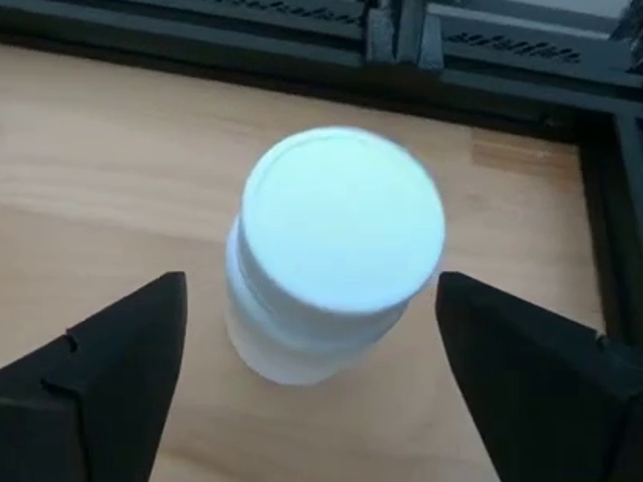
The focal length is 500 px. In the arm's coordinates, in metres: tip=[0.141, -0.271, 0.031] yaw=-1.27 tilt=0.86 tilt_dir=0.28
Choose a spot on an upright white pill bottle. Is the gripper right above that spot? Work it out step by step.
Upright white pill bottle: pixel (335, 253)
Spot straight below the gripper: (308, 290)
Gap right in the picture ≈ 0.001 m
Gap up in the picture ≈ -0.004 m
Picture right, in the arm's axes = (cos(yaw), sin(yaw)) = (cos(-1.27), sin(-1.27)) = (0.296, -0.955)
Picture up, in the arm's axes = (-sin(yaw), cos(yaw)) = (0.955, 0.296)
Move = gap right · picture right + gap up · picture up = 0.001 · (0.296, -0.955) + (-0.004) · (0.955, 0.296) = (-0.004, -0.002) m
Target = tip + move = (0.141, -0.271) + (-0.004, -0.002) = (0.137, -0.273) m
Distance to move = √((-0.004)² + (-0.002)²) = 0.004 m
Lined up (within 0.02 m)? 0.004 < 0.02, so yes
